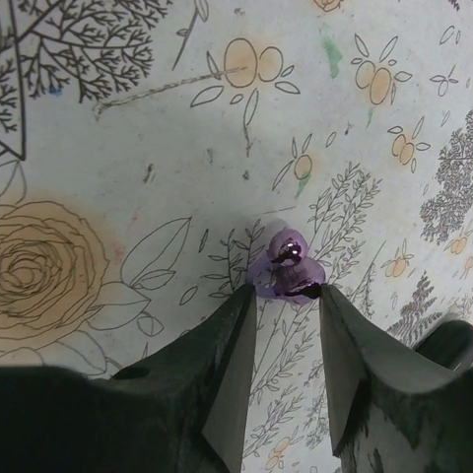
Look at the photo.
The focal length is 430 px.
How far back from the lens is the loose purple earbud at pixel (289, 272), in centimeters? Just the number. 14.3
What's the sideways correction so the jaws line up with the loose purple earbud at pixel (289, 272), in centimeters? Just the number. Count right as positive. 0.1
